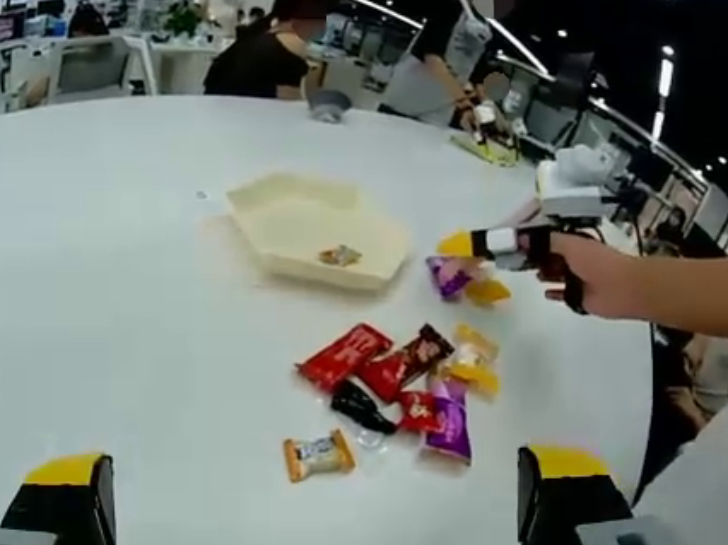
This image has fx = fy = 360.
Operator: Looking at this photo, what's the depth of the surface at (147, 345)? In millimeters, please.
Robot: 222
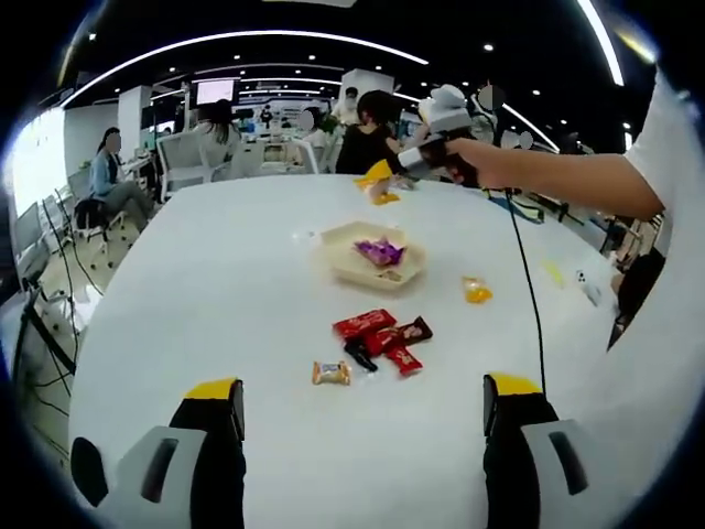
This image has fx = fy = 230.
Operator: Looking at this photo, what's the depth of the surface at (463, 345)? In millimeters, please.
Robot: 307
